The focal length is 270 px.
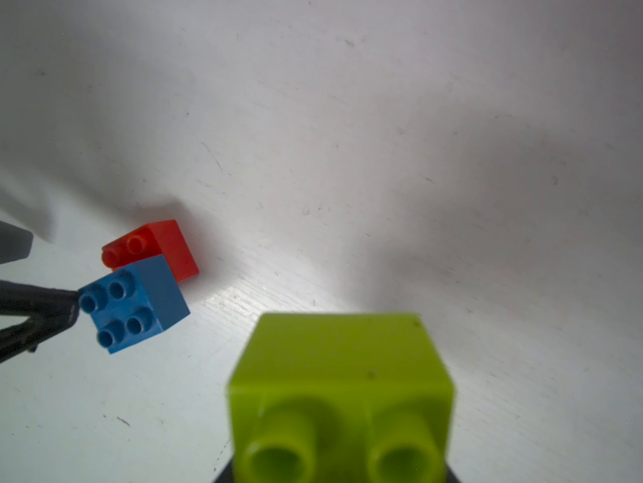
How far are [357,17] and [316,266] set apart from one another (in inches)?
4.44

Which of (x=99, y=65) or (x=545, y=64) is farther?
(x=99, y=65)

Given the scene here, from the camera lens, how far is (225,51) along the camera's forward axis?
134mm

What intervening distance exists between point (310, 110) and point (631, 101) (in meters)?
0.145

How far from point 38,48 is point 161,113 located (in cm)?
7.4

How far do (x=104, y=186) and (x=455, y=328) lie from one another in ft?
0.673

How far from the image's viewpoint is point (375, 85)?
0.128 meters

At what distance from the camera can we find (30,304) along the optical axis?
0.113 m

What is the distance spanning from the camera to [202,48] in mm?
135

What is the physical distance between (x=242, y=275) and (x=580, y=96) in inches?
7.19

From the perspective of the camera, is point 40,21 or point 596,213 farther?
point 40,21

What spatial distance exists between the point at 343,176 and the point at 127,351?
16.4cm

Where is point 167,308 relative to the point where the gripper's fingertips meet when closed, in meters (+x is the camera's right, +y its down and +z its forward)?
(-0.076, -0.021, 0.033)

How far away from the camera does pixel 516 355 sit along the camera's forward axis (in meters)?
0.139

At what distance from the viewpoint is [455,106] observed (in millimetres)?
125

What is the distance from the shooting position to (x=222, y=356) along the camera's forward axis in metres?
0.163

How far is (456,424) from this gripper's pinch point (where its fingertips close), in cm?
10.2

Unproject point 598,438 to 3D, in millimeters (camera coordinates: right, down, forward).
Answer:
(150, 99, 140)

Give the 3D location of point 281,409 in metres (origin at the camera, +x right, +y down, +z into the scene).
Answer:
(-0.008, 0.032, 0.055)

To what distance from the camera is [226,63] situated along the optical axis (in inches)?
5.29

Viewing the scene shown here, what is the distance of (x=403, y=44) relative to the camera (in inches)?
4.87

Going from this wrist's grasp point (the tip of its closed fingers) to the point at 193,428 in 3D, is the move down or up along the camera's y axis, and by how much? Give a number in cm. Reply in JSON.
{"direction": "down", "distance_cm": 5.9}

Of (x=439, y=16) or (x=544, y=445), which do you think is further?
(x=544, y=445)

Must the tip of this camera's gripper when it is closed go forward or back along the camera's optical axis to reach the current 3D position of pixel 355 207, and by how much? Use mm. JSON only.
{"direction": "forward", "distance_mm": 43}

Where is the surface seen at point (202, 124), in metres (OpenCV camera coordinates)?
(-0.061, -0.056, 0.141)
